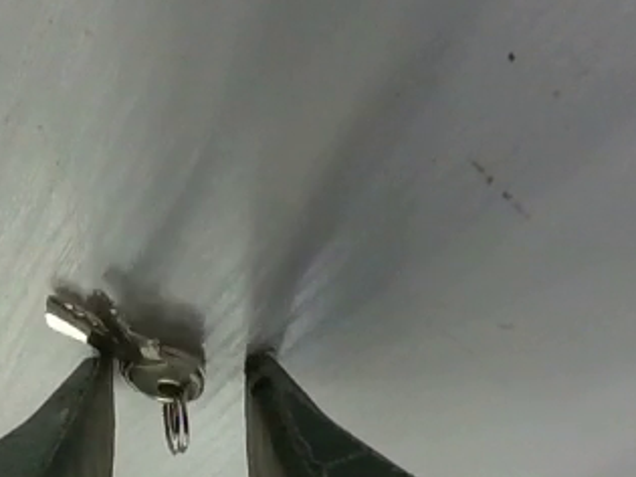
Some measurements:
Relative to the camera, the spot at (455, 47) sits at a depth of 0.104 m.
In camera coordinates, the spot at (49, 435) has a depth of 0.096 m.
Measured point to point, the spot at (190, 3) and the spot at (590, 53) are 0.051 m apart.
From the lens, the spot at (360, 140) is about 0.113 m away.
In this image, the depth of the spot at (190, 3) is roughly 0.096 m.
